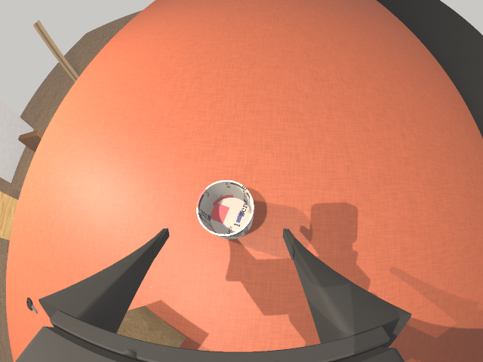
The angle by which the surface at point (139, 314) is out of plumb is 0 degrees.
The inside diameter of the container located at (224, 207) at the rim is 4.8 cm.
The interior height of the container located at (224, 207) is 4.1 cm.
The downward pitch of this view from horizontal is 67 degrees.
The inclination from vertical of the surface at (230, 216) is 90 degrees.
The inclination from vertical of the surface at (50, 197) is 90 degrees.
